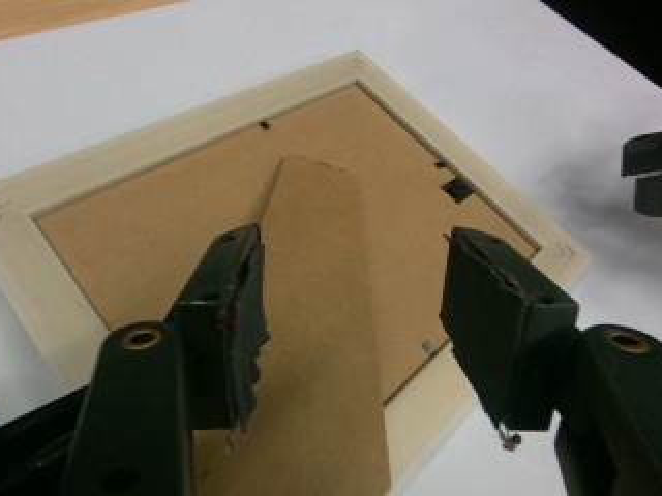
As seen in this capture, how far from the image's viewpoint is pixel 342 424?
13.8cm

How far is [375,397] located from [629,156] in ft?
0.740

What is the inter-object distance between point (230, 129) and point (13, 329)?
13.9cm

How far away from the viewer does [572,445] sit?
7.0cm

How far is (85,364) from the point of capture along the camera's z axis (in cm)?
16.0

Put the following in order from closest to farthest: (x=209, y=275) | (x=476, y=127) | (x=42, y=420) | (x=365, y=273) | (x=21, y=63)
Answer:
(x=42, y=420)
(x=209, y=275)
(x=365, y=273)
(x=21, y=63)
(x=476, y=127)

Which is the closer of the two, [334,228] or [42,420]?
[42,420]

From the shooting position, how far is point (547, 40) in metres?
0.436

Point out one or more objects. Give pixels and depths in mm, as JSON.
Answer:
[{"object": "cardboard stand", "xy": [332, 342], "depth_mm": 160}]

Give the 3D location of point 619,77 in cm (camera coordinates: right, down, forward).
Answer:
(27.3, -16.2, 43.3)

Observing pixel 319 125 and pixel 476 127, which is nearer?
pixel 319 125

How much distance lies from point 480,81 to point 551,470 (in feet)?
0.936

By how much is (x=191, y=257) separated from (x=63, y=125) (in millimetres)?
114

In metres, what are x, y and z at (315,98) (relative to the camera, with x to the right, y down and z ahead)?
(-0.010, -0.092, 0.275)

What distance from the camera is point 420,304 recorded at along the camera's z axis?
8.54 inches

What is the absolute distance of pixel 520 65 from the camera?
1.303 ft

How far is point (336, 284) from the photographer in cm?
18.1

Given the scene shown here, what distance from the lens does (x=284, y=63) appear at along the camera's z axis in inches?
12.31
